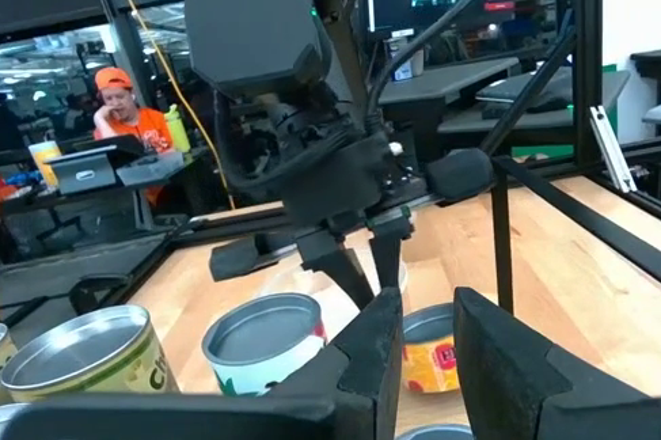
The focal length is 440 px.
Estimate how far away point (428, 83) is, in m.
1.179
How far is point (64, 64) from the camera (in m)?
3.171
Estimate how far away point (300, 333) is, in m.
0.236
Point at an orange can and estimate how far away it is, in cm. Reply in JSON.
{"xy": [429, 372], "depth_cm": 29.1}
